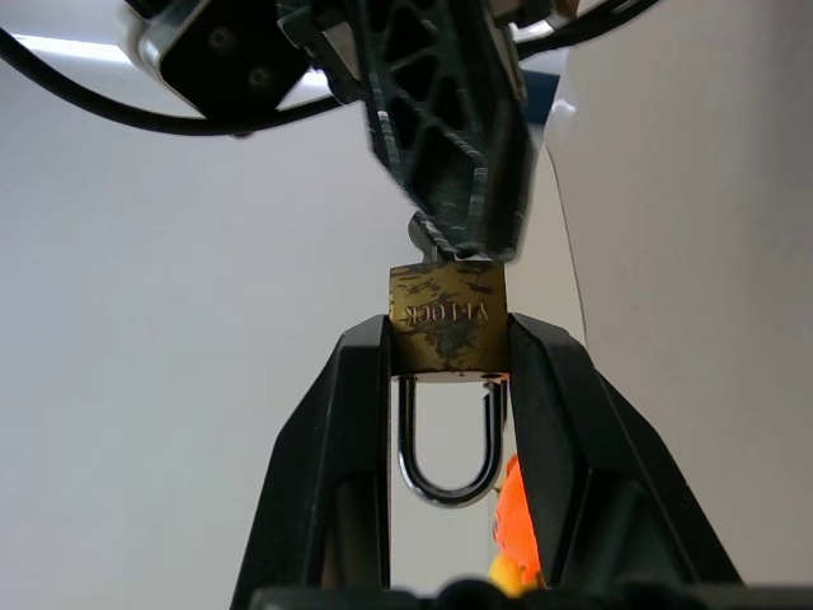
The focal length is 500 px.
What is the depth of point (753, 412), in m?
0.193
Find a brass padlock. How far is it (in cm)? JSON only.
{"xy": [447, 305], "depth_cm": 9.7}
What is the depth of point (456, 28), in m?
0.080
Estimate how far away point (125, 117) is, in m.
0.149
